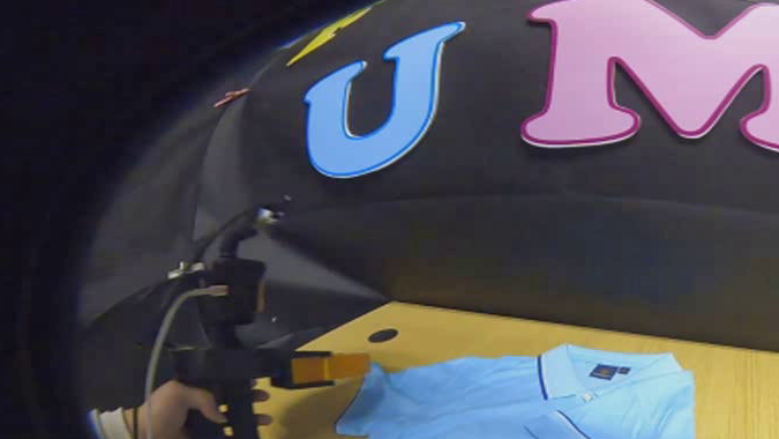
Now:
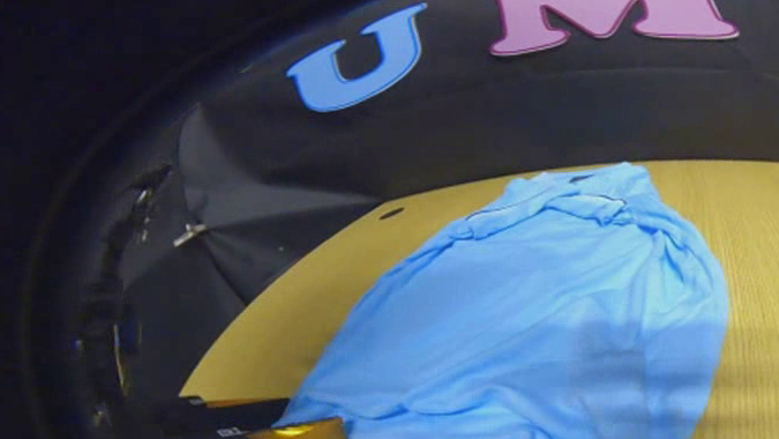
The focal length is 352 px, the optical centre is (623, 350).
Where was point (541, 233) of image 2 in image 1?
out of view
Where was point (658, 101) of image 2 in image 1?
[736, 269]
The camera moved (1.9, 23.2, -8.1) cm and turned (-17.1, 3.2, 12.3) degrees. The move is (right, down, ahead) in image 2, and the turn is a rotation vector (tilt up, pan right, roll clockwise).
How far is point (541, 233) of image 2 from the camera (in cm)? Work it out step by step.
In image 1: out of view, so can't triangulate
Estimated depth ≈ 37.1 cm
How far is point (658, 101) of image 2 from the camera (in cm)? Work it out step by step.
In image 1: (736, 269)
Lens distortion: too large to triangulate
Estimated depth ≈ 43.8 cm
